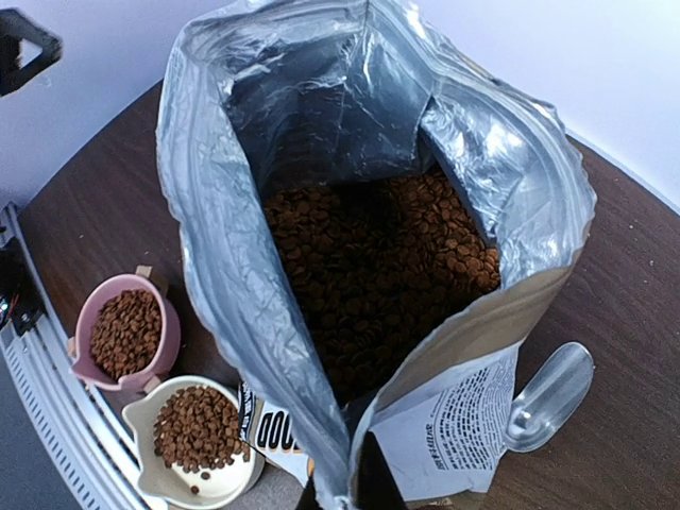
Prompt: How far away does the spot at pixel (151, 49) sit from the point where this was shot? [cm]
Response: 58cm.

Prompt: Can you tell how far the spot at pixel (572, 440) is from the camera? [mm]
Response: 293mm.

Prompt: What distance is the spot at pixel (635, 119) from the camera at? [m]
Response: 0.39m.

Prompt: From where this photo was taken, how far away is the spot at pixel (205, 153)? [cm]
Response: 8cm.

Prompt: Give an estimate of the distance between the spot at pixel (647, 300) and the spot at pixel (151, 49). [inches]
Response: 37in.

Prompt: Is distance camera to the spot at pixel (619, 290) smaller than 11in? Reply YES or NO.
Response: NO.

